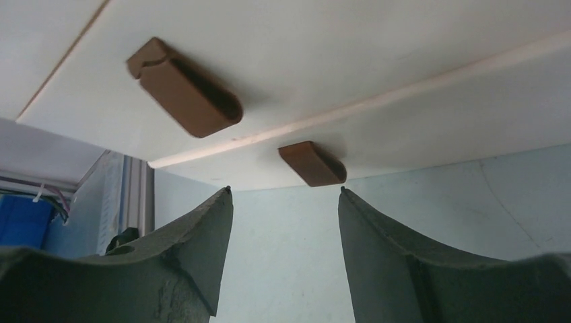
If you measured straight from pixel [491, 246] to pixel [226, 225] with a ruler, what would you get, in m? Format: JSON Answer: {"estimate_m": 0.120}
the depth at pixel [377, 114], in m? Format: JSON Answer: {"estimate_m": 0.108}
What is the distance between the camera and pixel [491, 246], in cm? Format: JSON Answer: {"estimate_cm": 13.0}
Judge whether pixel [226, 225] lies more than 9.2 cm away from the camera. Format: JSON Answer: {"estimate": true}
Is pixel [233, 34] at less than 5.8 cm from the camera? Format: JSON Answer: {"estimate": false}
